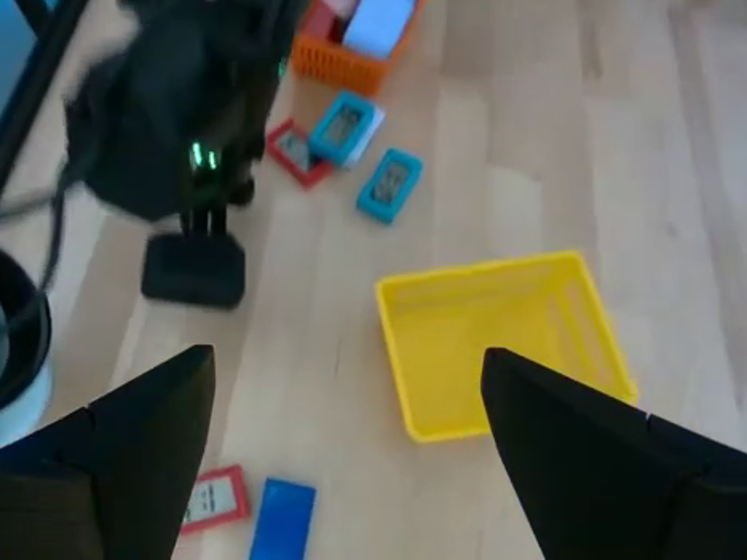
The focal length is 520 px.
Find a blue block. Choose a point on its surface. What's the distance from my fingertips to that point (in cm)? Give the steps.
Where the fingertips would meet: pixel (346, 368), depth ≈ 11.0 cm
Blue block: pixel (288, 498), depth ≈ 34.5 cm
Forward = object depth − fingertip depth = 34.5 − 11.0 = 23.5 cm
Right of the fingertips ≈ -1.7 cm
Down from the fingertips ≈ 12.9 cm
Total distance = √(forward² + right² + down²) = √(23.5² + (-1.7)² + 12.9²) = 26.9 cm
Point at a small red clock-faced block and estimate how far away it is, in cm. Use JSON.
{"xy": [310, 168], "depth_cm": 45.9}
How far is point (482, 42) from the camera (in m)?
0.533
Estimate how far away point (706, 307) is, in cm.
41.6
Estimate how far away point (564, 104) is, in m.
0.499
